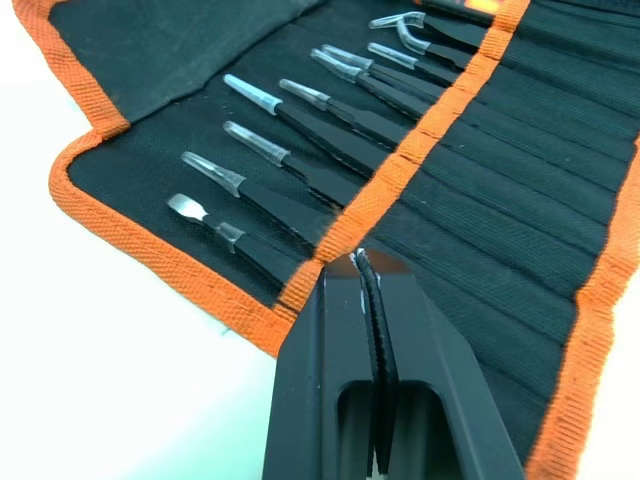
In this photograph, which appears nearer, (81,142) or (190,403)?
(190,403)

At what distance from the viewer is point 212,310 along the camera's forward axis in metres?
0.104

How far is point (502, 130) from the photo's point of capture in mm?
140

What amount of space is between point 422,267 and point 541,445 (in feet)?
0.160

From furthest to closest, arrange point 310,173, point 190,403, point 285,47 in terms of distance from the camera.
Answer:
point 285,47
point 310,173
point 190,403

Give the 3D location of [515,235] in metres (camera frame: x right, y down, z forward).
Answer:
(0.057, 0.000, 0.114)

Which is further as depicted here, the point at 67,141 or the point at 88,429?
the point at 67,141

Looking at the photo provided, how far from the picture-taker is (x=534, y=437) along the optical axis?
8.5 centimetres

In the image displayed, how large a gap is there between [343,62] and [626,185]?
111 mm

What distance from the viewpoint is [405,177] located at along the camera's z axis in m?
0.127

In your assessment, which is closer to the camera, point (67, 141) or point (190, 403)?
point (190, 403)

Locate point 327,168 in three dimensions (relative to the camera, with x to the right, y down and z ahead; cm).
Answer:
(0.3, -2.3, 13.2)

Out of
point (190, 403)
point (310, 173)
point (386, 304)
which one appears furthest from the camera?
point (310, 173)

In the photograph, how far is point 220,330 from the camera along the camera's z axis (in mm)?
103

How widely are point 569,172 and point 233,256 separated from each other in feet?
0.366

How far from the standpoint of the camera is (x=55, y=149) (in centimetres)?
13.0

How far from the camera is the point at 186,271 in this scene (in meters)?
0.109

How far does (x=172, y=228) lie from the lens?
117 millimetres

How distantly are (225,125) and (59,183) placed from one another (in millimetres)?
57

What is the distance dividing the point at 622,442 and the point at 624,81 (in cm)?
13.2

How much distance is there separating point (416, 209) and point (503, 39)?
98 mm

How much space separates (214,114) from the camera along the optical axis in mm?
146

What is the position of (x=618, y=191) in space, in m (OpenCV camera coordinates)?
(0.096, -0.014, 0.124)
